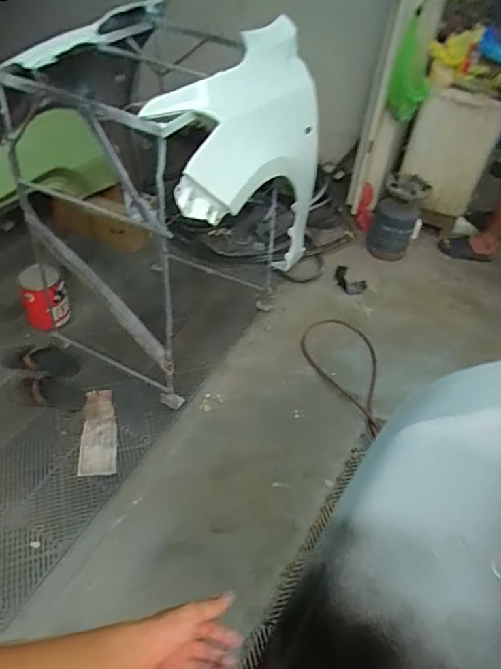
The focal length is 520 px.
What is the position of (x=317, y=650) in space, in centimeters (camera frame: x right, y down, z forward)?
(7.0, 33.0, 53.7)

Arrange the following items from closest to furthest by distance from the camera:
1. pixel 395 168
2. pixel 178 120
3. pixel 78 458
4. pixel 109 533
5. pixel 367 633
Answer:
pixel 367 633 < pixel 178 120 < pixel 109 533 < pixel 78 458 < pixel 395 168

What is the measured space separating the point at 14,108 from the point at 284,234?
111.1 cm

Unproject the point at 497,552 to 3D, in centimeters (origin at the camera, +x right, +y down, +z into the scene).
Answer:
(25.0, 22.0, 52.0)

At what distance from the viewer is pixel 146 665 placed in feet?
1.641

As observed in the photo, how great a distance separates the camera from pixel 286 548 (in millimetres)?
1454

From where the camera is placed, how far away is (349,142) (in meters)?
2.691

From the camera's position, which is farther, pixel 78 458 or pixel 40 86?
pixel 78 458

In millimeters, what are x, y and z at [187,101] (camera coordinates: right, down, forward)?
(-140, -516, 1144)

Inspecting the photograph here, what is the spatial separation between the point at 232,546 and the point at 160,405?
0.538 metres

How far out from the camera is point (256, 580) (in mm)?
1451

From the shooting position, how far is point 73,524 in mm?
1473

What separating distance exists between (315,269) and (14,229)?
134.4 cm

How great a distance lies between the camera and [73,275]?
171.3 centimetres

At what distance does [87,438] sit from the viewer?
1.672 m

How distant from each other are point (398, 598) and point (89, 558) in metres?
1.127

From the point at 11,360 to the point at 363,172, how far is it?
5.874 feet

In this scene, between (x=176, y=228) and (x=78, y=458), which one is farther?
(x=176, y=228)

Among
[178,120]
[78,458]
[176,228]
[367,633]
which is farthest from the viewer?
[176,228]

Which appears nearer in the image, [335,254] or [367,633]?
[367,633]

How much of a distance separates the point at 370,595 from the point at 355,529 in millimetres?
79

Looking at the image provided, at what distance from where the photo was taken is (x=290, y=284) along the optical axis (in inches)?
91.59

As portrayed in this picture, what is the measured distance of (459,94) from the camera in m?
2.206
